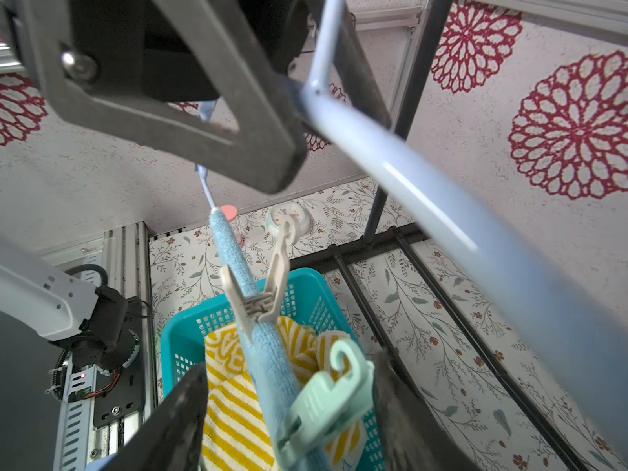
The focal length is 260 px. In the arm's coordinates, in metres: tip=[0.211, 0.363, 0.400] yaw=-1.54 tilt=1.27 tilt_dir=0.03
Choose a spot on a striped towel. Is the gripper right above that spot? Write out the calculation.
Striped towel: at (237, 447)
Going straight down, the gripper lands at: (293, 395)
Error right in the image ≈ -0.073 m
Error up in the image ≈ 0.029 m, after correcting for the viewing angle (in raw pixels, the point is below the landing spot)
Image right, in the arm's axes = (cos(yaw), sin(yaw)) = (cos(-1.54), sin(-1.54)) = (0.031, -1.000)
Image up, in the arm's axes = (-sin(yaw), cos(yaw)) = (1.000, 0.031)
Move = error right × image right + error up × image up = -0.073 × (0.031, -1.000) + 0.029 × (1.000, 0.031) = (0.027, 0.074) m
Goal = tip + move = (0.211, 0.363) + (0.027, 0.074) = (0.238, 0.437) m
Distance to move = √(0.027² + 0.074²) = 0.079 m
Lined up (within 0.02 m)? 0.079 ≥ 0.02, so no
